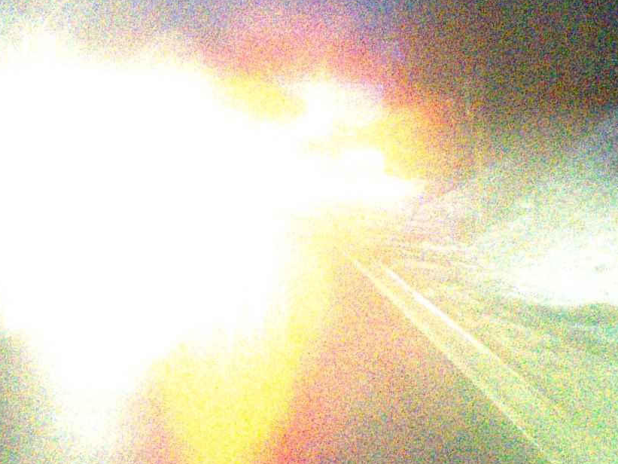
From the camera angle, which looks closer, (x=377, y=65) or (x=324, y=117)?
(x=377, y=65)

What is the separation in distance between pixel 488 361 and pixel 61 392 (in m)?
3.10

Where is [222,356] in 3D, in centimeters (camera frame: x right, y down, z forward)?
(-67, 91, 944)

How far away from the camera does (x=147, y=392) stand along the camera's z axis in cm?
813

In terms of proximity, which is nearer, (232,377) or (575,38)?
(232,377)

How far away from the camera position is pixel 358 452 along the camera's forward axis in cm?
652

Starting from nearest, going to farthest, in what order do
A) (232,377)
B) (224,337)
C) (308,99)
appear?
(232,377) → (224,337) → (308,99)

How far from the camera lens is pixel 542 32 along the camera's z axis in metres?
26.6

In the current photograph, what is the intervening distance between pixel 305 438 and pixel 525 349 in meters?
3.01

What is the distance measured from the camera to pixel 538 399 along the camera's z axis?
7.61 meters

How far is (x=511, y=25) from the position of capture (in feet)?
87.1

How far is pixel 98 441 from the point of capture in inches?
261

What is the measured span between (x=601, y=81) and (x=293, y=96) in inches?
660

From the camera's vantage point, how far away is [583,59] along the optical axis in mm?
23498

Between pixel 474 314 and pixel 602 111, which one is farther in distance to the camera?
pixel 602 111

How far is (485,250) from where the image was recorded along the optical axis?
19.6 meters

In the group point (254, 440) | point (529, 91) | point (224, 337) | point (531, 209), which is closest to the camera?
point (254, 440)

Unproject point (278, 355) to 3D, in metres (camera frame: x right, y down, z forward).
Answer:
(-0.23, 0.88, 9.15)

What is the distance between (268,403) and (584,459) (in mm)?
2181

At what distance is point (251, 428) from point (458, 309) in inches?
194

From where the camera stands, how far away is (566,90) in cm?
2358

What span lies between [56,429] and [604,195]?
530 inches

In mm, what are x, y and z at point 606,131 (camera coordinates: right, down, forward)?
(5200, -1678, 21325)
